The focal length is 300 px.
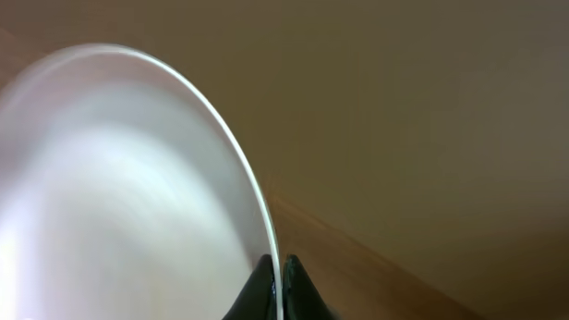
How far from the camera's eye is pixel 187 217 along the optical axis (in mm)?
125

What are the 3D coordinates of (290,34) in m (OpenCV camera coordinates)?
(0.008, -0.180, 0.430)

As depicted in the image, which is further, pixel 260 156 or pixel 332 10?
pixel 260 156

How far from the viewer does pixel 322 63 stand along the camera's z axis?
1.474 feet

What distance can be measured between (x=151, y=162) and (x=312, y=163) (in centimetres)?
44.4

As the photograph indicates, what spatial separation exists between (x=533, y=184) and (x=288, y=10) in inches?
20.26

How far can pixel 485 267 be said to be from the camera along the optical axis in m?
0.673

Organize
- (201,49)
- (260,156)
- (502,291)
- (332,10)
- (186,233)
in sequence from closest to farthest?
(186,233) → (332,10) → (201,49) → (260,156) → (502,291)

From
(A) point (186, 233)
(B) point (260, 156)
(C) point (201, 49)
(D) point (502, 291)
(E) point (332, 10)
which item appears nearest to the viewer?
(A) point (186, 233)

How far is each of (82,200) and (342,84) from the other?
0.399 m

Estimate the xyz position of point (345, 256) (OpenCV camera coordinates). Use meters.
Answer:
(0.124, 0.198, 0.616)

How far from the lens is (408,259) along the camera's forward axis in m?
0.687

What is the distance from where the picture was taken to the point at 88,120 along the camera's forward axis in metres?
0.135

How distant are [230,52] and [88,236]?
376 mm

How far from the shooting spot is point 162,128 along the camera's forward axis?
127mm

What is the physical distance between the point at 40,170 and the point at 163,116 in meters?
0.073

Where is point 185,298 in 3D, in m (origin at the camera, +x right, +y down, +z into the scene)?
(-0.041, 0.057, 0.123)

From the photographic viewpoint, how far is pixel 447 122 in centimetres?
48.2

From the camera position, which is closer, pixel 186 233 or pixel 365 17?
pixel 186 233

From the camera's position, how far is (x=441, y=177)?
0.545m

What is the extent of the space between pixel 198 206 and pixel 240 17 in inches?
14.77

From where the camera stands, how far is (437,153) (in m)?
0.519

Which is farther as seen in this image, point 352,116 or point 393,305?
point 393,305
